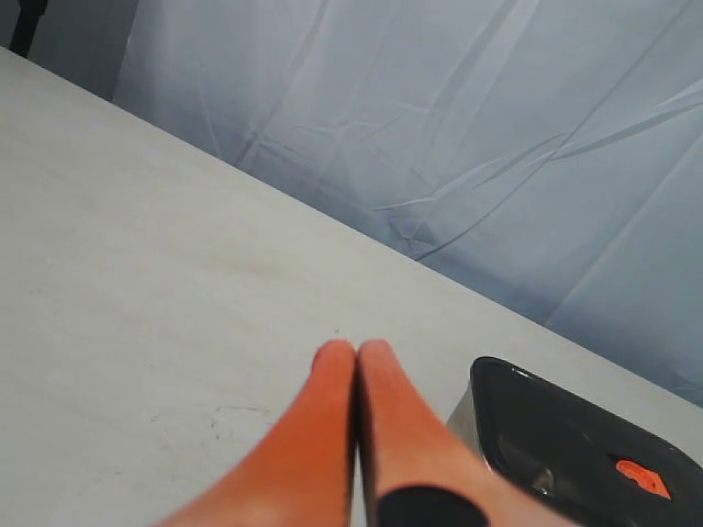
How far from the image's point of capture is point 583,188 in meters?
0.716

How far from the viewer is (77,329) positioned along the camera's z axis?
34.9 cm

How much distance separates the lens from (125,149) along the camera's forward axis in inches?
22.62

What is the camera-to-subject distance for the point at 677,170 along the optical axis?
69.7 cm

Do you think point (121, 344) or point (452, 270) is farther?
point (452, 270)

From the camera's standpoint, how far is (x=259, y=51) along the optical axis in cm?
67.4

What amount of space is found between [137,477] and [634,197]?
671 mm

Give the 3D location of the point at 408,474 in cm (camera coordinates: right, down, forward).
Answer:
(0.7, 3.0, 6.9)

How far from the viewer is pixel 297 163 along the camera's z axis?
729 millimetres

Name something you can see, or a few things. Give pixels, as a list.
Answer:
- lunch box [467,415]

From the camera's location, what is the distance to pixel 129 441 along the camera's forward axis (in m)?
0.303

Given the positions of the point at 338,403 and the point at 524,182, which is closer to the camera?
the point at 338,403

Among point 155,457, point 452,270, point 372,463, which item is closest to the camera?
point 372,463

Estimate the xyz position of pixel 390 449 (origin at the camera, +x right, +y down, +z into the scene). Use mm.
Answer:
(6, 29, 76)

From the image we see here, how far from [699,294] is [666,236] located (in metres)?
0.109

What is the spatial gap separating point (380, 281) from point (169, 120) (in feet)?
1.169

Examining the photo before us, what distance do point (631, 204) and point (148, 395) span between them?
2.108ft

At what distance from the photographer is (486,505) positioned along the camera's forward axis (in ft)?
0.202
